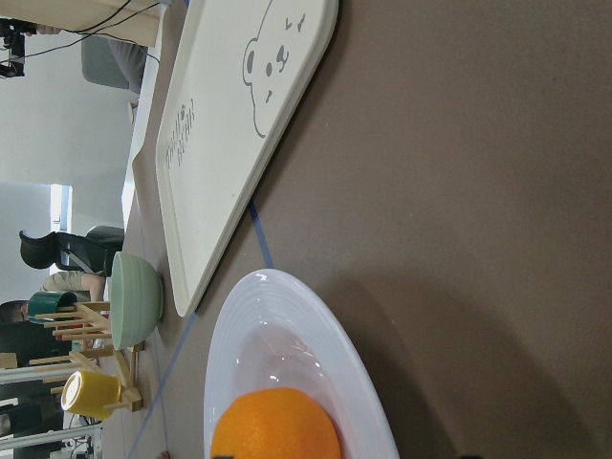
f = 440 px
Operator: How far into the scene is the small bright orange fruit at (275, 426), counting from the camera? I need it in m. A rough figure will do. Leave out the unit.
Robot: 0.21
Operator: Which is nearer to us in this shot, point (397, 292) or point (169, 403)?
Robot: point (397, 292)
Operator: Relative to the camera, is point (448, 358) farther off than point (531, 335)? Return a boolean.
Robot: true
